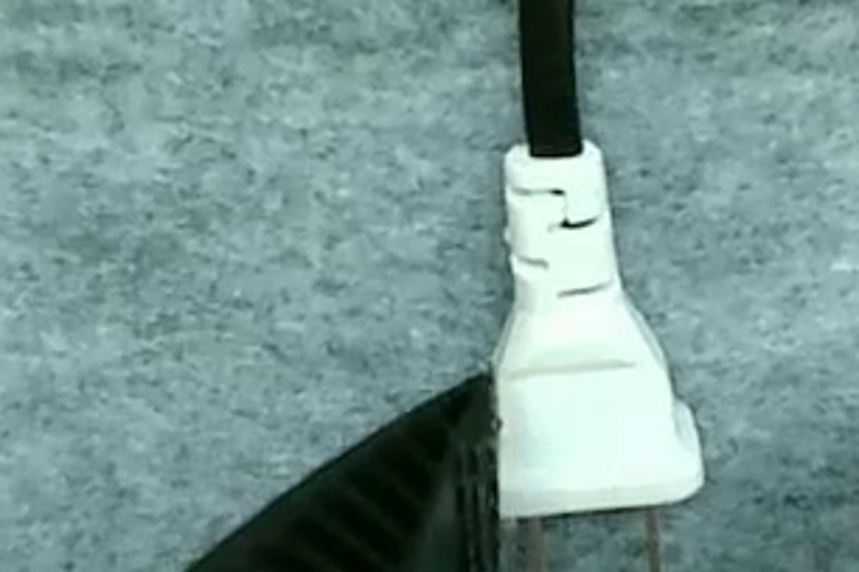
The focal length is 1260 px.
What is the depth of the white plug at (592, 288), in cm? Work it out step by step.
Real span ≈ 3.6 cm
Endpoints: (585, 143), (603, 508)
Span in pixels = √((603 − 585)² + (508 − 143)²) = 365 px
Depth = focal length × real span ÷ span in pixels = 1260 × 3.6 ÷ 365 = 12.4 cm
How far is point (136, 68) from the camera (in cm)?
11.9
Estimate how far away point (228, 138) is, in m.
0.122
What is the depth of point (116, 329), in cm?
13.2
